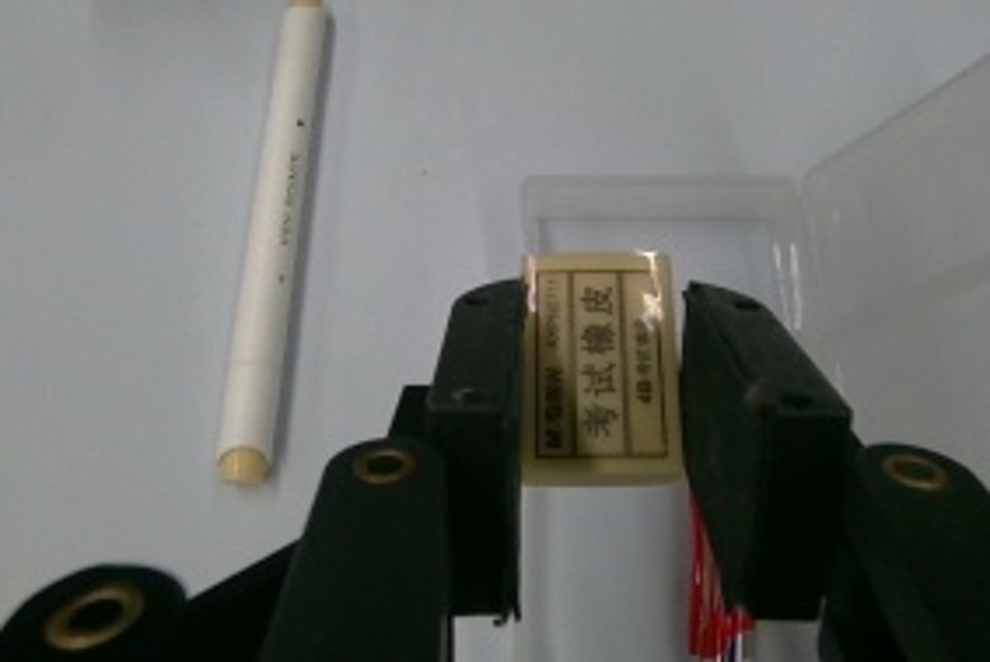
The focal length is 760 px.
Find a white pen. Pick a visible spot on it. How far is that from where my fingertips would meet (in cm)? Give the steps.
Where the fingertips would meet: pixel (587, 331), depth ≈ 11.2 cm
White pen: pixel (274, 239), depth ≈ 20.0 cm
Ahead = object depth - fingertip depth = 20.0 - 11.2 = 8.8 cm
Right of the fingertips ≈ -7.5 cm
Down from the fingertips ≈ -1.9 cm
Straight-line distance = sqrt(ahead^2 + right^2 + down^2) = sqrt(8.8^2 + (-7.5)^2 + (-1.9)^2) = 11.7 cm
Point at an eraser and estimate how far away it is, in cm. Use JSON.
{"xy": [599, 369], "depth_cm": 8.5}
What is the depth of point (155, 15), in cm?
24.4
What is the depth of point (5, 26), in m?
0.243
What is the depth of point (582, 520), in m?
0.183
